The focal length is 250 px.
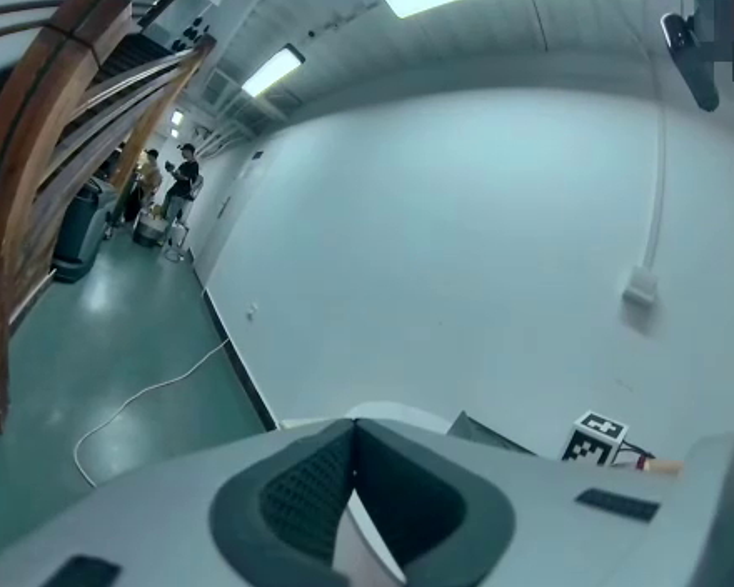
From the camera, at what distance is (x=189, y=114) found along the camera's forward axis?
11.389 feet

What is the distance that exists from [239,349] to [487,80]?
226.6cm

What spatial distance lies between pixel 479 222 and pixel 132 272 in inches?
114.62

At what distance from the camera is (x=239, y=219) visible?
245.8cm

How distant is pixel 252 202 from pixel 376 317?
6.820 ft

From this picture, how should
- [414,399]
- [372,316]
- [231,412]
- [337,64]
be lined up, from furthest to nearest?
[337,64]
[231,412]
[372,316]
[414,399]

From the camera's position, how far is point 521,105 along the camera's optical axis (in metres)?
0.91

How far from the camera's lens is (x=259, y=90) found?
2.09 metres

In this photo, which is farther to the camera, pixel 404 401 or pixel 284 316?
pixel 284 316

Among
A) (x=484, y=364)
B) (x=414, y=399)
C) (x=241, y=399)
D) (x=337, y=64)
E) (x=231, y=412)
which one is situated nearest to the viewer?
(x=484, y=364)

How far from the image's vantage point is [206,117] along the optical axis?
3.57m

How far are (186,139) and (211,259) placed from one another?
385.9 cm

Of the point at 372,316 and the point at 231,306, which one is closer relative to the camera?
the point at 372,316

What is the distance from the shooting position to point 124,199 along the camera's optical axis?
8.013 ft

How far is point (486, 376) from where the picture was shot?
0.71 metres

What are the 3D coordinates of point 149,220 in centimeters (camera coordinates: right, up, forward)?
(-290.5, 99.7, 263.3)

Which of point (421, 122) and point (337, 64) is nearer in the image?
point (421, 122)

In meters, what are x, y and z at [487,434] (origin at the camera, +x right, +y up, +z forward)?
(0.237, -0.271, 0.426)

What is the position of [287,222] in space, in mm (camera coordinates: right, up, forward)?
(-573, 520, 1742)

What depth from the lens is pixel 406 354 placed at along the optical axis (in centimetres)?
89.7

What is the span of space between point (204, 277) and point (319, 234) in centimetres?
201.1

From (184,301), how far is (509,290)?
2603 millimetres

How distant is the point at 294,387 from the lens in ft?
3.85
